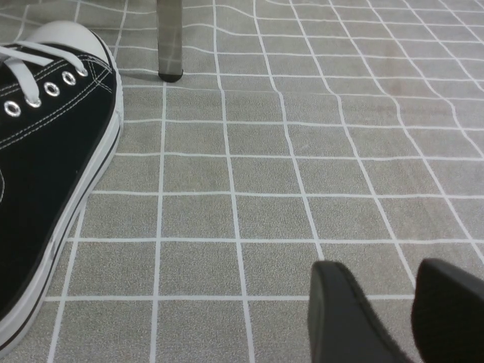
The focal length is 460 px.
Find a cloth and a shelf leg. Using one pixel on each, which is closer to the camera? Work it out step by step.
Cloth: at (269, 176), depth ≈ 33.2 cm
Shelf leg: at (169, 41), depth ≈ 41.4 cm
Depths: 33.2 < 41.4
Closer to the camera: cloth
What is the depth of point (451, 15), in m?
0.55
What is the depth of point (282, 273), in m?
0.27
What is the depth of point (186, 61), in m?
0.46
